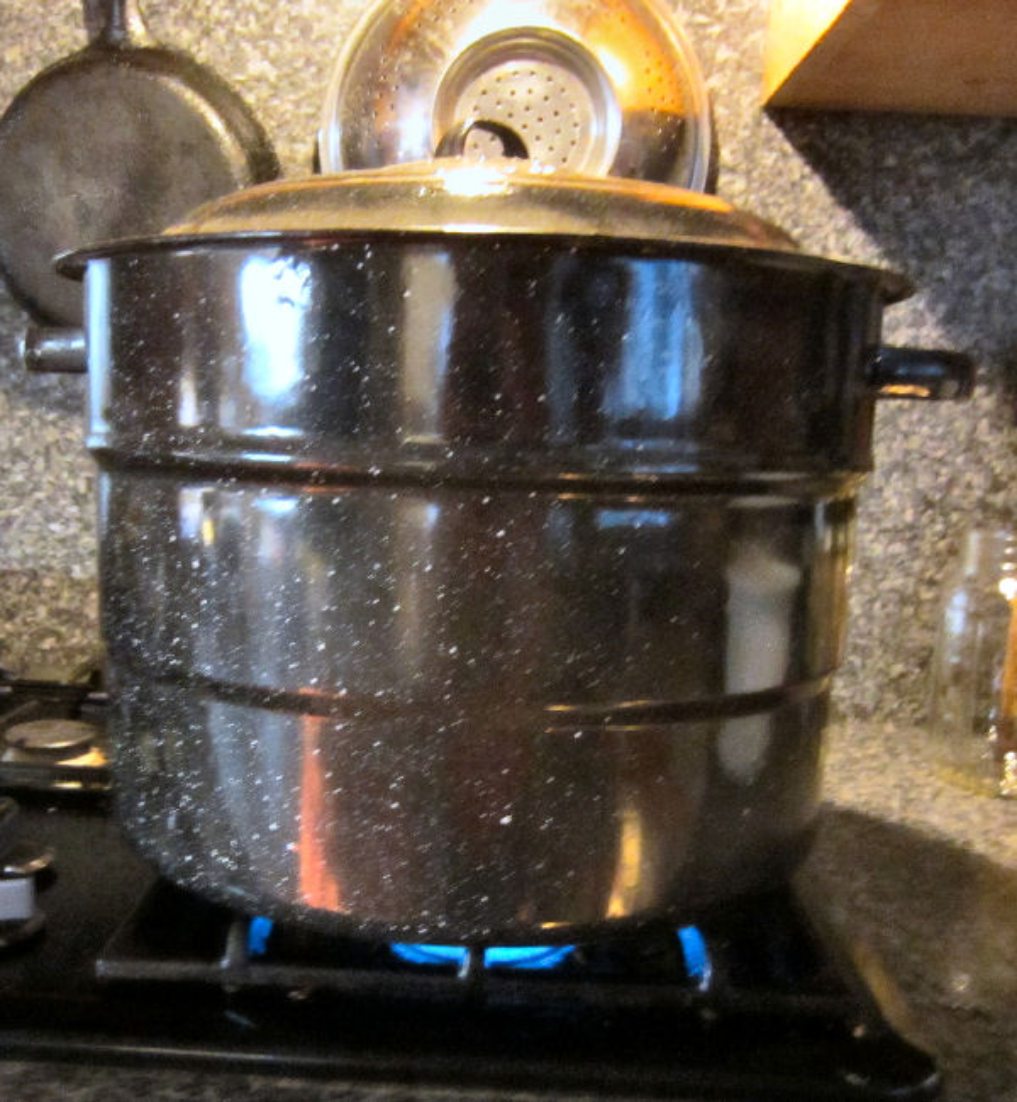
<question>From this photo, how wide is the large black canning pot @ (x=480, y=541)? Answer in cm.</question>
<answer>Approximately 33.0 cm.</answer>
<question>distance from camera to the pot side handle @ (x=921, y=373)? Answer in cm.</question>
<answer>Maybe 72.1 cm.</answer>
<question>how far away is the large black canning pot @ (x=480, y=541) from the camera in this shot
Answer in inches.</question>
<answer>Looks like 25.5 in.</answer>
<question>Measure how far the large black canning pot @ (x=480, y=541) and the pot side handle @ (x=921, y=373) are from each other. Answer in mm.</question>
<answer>I get 219 mm.</answer>
